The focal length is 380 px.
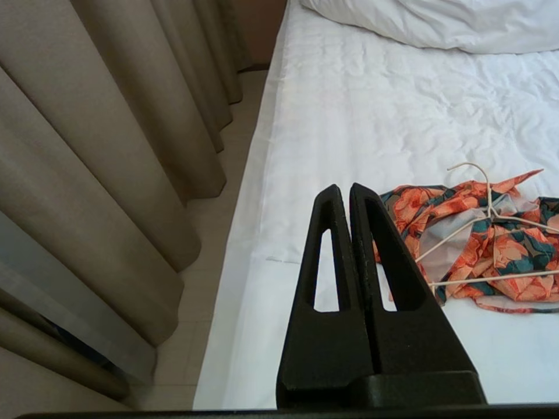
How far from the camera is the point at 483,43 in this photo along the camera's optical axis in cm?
101.9

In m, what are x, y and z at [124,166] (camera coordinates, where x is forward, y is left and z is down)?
(0.988, 0.385, -0.107)

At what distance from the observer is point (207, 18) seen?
5.875 ft

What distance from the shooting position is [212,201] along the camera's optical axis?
5.168 feet

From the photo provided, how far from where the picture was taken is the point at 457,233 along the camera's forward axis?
575 mm

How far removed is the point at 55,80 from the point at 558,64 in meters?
1.194

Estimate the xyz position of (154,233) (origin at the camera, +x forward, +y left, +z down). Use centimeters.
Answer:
(114.0, 36.1, 7.1)

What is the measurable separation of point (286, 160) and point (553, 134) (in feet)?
1.929

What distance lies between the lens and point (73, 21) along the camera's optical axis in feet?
2.626

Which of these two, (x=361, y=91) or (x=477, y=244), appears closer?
(x=477, y=244)

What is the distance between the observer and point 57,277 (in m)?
0.696

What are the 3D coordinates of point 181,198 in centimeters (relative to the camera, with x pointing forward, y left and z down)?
(152.2, 37.5, -4.3)

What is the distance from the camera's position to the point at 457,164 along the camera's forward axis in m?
0.763

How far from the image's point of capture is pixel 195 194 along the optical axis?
5.164ft

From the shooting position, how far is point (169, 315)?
110.9cm

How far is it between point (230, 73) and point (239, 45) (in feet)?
0.943

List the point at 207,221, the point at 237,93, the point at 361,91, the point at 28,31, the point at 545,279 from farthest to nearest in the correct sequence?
the point at 237,93 → the point at 207,221 → the point at 361,91 → the point at 28,31 → the point at 545,279

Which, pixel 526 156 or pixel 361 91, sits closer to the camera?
pixel 526 156

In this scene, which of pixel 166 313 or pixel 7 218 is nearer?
pixel 7 218

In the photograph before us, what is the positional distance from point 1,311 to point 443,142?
870 mm

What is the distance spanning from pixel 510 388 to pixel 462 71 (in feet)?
2.723

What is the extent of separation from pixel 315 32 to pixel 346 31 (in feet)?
0.335

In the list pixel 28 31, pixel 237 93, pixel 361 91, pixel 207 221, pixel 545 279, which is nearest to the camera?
pixel 545 279
